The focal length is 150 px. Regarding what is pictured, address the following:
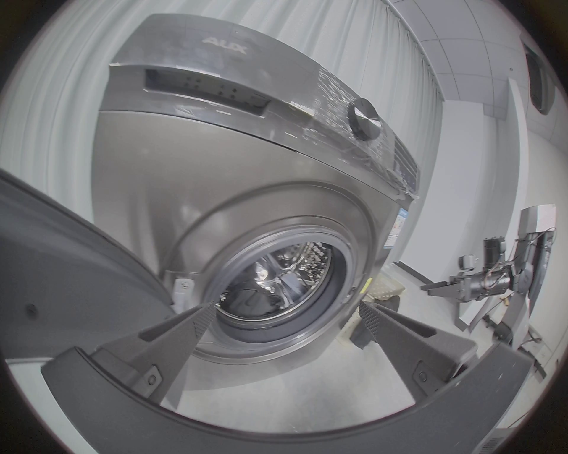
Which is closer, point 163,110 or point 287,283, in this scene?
point 163,110

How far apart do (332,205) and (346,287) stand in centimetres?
24.1

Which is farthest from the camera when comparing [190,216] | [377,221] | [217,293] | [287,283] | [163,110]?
[287,283]

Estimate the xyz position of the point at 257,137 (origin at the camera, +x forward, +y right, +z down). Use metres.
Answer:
(0.140, -0.026, -0.089)

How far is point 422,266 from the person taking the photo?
67.98 inches

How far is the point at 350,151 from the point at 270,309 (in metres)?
0.47

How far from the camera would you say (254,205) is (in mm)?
179

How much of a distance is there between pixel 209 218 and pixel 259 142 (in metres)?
0.10

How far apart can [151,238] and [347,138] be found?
26.0 cm

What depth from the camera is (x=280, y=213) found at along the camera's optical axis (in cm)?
20.0

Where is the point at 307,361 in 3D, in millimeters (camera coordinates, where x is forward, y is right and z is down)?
(510, 98, 569)

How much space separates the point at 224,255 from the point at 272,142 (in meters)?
0.15

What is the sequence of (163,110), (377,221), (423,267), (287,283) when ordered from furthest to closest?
(423,267)
(287,283)
(377,221)
(163,110)

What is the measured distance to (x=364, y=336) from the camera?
54.3cm

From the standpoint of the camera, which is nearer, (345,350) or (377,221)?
(377,221)

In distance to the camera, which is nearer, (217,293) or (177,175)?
(177,175)

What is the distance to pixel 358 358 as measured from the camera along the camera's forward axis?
0.59 metres

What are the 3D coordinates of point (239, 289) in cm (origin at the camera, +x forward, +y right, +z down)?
(48.4, -14.9, 21.4)

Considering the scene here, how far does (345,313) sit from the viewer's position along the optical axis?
0.42 m

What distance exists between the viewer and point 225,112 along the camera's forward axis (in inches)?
4.60

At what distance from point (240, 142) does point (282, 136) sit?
4.4cm

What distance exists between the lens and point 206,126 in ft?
0.38

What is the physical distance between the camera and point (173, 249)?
5.98 inches
